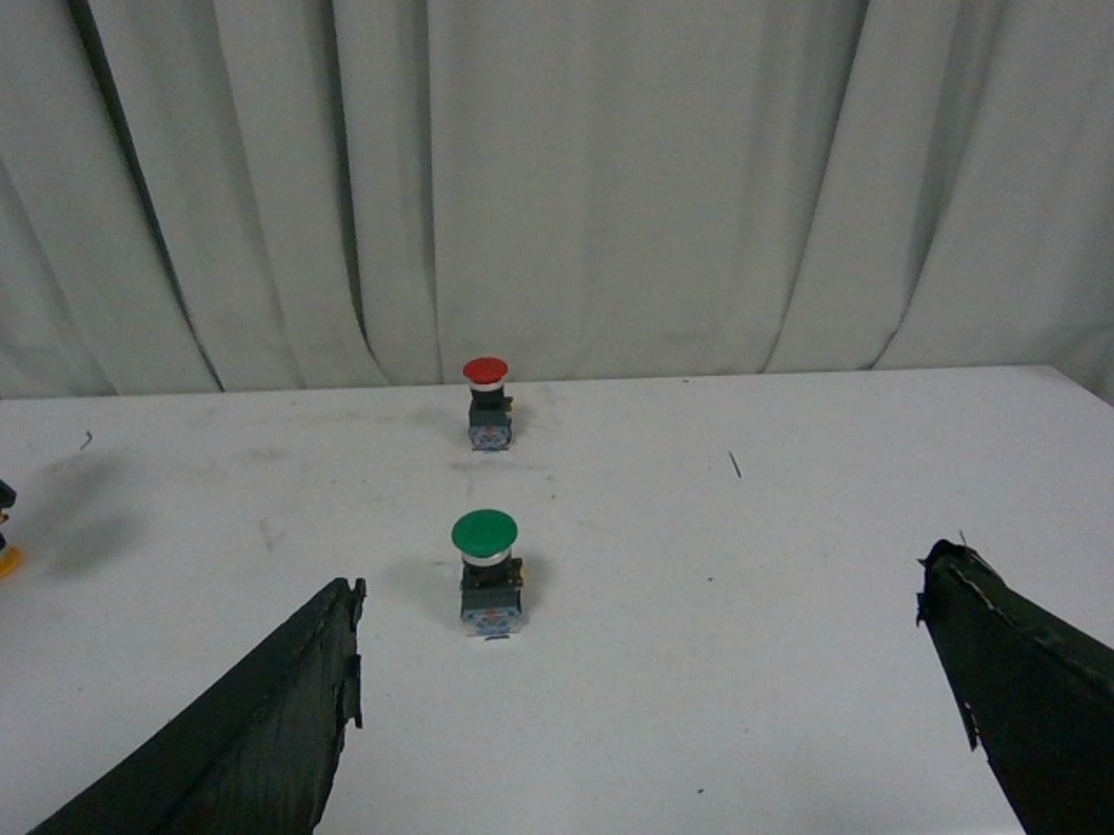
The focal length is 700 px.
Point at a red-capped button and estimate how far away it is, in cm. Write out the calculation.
Pixel: (484, 369)
Opposite edges: (463, 371), (507, 371)
Size in pixels = 507 − 463 = 44 px
Actual size ≈ 3.7 cm
Depth = focal length × actual size ÷ size in pixels = 700 × 3.7 ÷ 44 = 58.9 cm
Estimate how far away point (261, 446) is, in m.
0.62
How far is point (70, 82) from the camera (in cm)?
53.2
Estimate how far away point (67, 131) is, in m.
0.55
